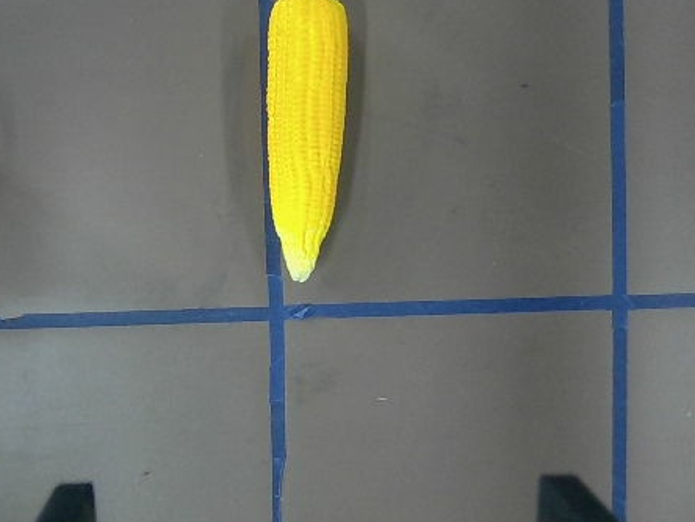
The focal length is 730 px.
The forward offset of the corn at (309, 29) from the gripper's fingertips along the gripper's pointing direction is 12 inches.
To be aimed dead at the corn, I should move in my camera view up.
